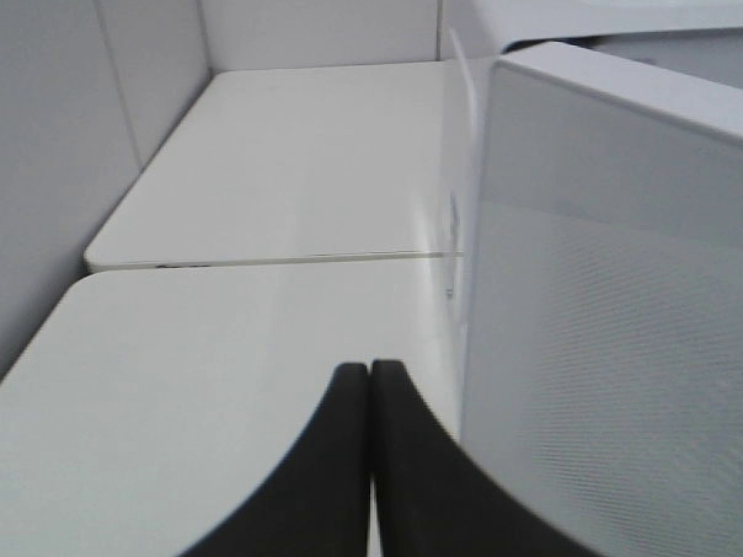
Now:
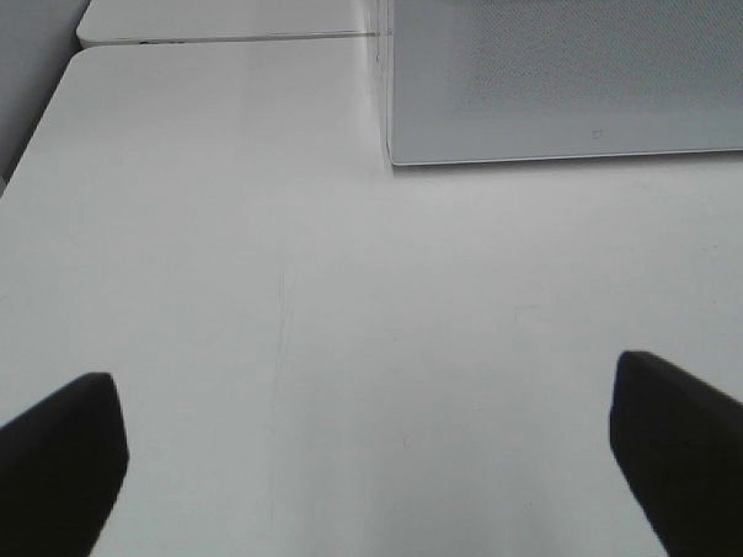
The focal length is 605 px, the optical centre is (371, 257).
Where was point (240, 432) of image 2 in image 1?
out of view
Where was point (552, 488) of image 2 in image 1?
out of view
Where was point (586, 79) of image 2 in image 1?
out of view
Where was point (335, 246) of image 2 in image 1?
out of view
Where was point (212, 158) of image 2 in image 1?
[222, 443]
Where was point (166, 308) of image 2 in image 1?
out of view
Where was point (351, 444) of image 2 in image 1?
out of view
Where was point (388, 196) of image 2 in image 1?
hidden
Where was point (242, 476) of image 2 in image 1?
out of view
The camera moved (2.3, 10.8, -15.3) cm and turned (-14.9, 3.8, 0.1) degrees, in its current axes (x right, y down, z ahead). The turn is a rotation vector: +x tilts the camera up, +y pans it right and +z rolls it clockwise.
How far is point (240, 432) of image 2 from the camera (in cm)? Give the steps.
Match in image 1: out of view, so can't triangulate
Depth: about 37.9 cm
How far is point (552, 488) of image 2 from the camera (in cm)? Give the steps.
Match in image 1: out of view, so can't triangulate
Depth: about 34.8 cm
